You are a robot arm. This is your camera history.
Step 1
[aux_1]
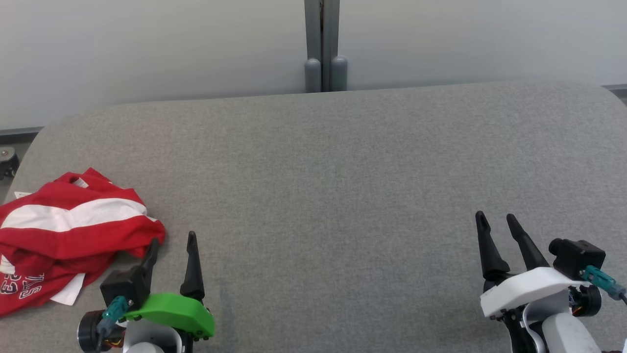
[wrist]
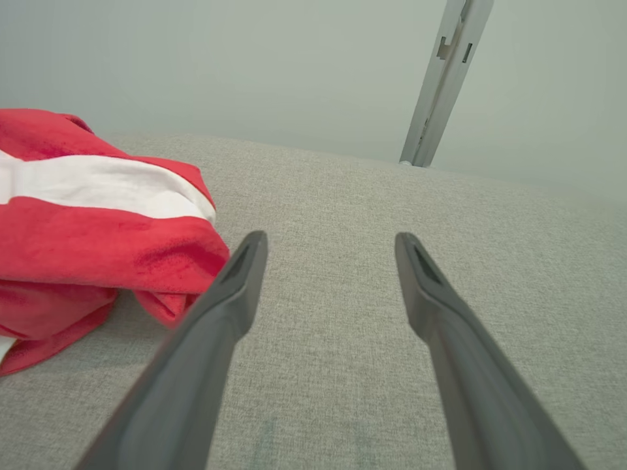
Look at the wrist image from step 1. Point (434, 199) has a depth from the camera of 351 mm.
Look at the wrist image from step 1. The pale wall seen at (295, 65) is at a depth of 610 mm.
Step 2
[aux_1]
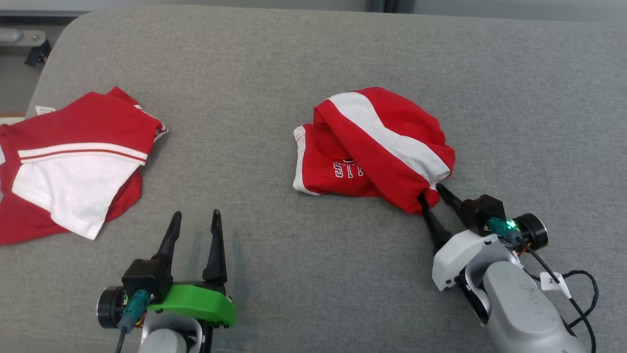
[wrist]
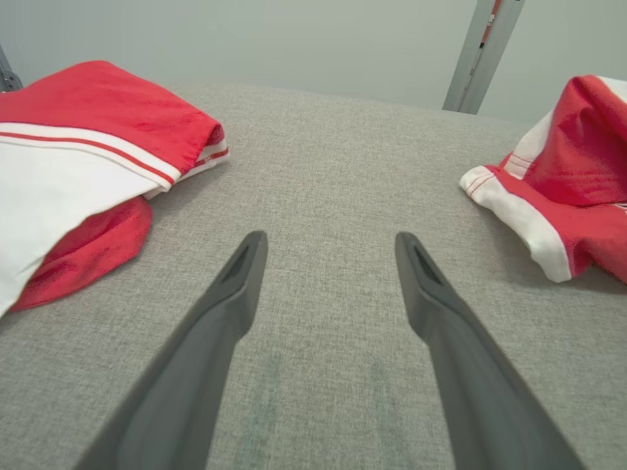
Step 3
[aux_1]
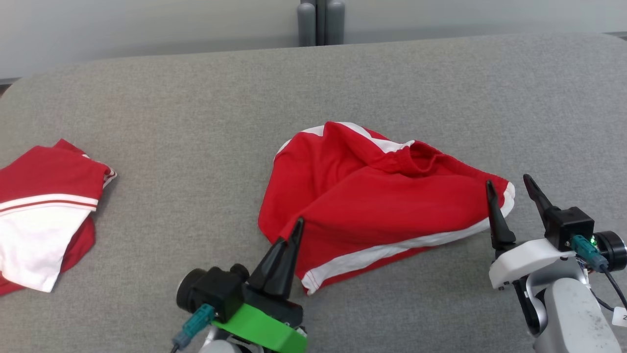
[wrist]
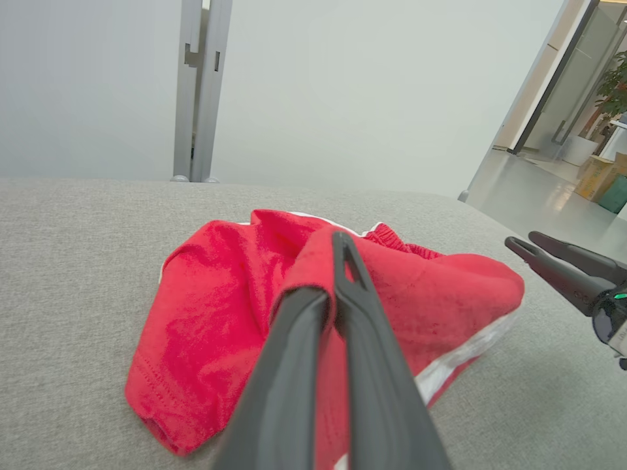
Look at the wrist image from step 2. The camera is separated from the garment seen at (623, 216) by 158 mm.
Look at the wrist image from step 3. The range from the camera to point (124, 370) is 187 mm.
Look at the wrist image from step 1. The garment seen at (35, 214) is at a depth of 144 mm.
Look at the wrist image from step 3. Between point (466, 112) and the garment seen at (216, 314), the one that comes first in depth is the garment seen at (216, 314).
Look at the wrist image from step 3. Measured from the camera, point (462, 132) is 1019 mm away.
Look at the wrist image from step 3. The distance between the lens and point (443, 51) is 816 mm.
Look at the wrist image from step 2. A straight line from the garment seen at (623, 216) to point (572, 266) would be 37 mm long.
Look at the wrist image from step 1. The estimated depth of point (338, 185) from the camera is 351 mm.
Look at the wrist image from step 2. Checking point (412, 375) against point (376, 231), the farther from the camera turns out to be point (376, 231).
